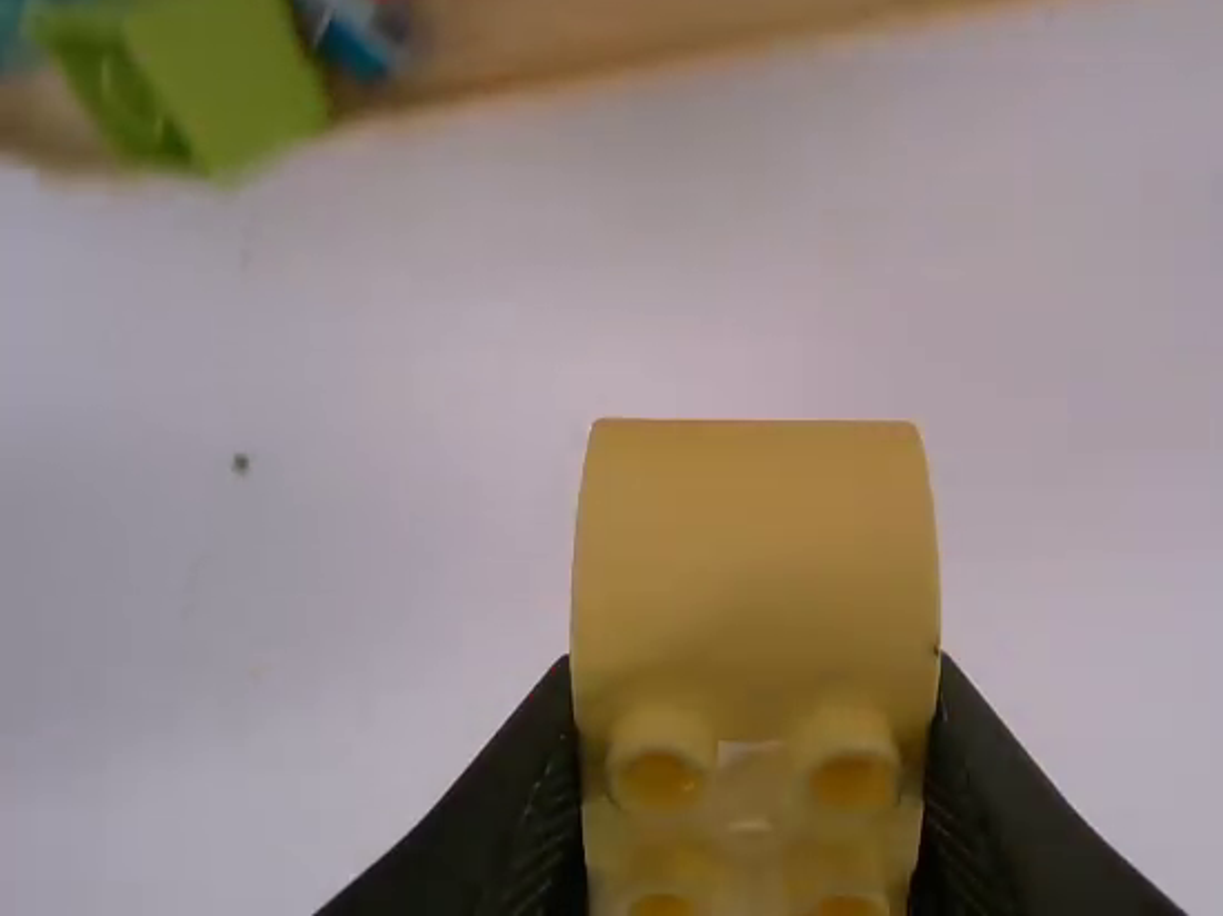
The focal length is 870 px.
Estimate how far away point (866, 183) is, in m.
0.206
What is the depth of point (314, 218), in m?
0.195
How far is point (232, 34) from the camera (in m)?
0.158
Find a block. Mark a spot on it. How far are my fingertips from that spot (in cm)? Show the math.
Where the fingertips would meet: at (735, 705), depth ≈ 9.5 cm
Block: at (194, 76), depth ≈ 15.5 cm
Ahead = object depth − fingertip depth = 15.5 − 9.5 = 6.0 cm
Right of the fingertips ≈ -9.7 cm
Down from the fingertips ≈ -9.1 cm
Straight-line distance = √(ahead² + right² + down²) = √(6.0² + (-9.7)² + (-9.1)²) = 14.6 cm
